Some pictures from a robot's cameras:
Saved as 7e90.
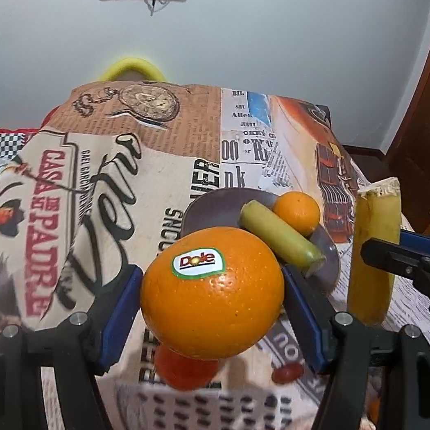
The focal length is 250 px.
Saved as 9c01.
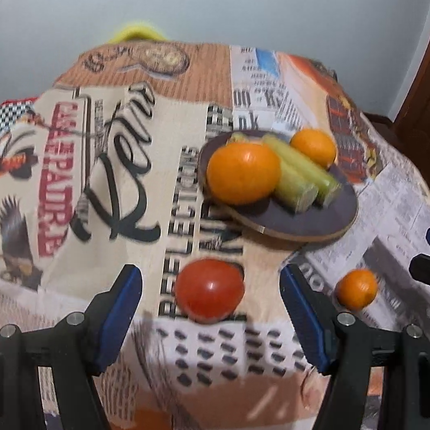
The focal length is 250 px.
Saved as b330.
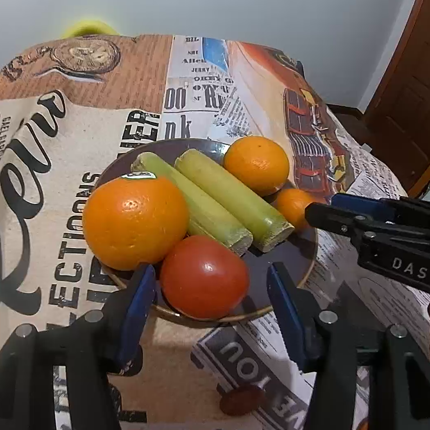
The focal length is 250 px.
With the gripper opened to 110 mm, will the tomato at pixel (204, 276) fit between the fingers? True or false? True
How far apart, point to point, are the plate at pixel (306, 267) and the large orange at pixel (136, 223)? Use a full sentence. Measured in 3D, the distance from the plate at pixel (306, 267) to the large orange at pixel (136, 223) is 132 mm.
